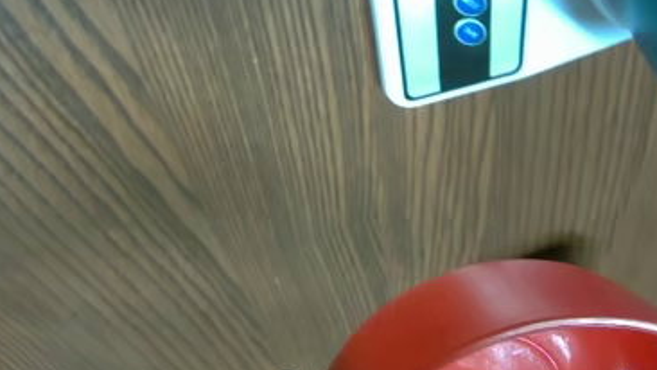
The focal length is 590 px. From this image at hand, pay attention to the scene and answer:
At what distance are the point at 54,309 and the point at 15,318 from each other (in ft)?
0.065

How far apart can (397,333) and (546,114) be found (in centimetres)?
28.5

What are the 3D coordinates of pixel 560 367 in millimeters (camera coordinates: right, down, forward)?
(39, 30, 95)

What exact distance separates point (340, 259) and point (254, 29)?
0.172 metres

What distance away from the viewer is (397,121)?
0.298 metres

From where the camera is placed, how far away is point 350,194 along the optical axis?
0.326 m

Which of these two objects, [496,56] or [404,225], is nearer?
[496,56]

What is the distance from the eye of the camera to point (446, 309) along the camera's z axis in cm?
7.8

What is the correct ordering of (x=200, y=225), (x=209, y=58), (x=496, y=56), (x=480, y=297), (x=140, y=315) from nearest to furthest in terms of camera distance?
(x=480, y=297) → (x=209, y=58) → (x=496, y=56) → (x=200, y=225) → (x=140, y=315)

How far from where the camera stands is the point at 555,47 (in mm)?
267

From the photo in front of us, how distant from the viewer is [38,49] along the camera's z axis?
0.215m

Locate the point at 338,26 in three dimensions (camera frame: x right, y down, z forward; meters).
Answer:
(0.004, -0.067, 0.249)

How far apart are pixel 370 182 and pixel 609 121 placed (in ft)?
0.509

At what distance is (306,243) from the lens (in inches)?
13.49

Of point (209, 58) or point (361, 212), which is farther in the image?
point (361, 212)

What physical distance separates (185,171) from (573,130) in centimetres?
22.7

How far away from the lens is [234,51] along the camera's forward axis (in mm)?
242

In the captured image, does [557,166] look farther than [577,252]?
No

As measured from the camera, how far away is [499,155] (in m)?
0.344

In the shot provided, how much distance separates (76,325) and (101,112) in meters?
0.148

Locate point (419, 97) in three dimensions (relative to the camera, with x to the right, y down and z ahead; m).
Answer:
(0.042, -0.040, 0.270)

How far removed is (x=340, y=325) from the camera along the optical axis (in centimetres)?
41.8

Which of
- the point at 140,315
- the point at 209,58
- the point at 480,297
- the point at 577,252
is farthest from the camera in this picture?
the point at 577,252
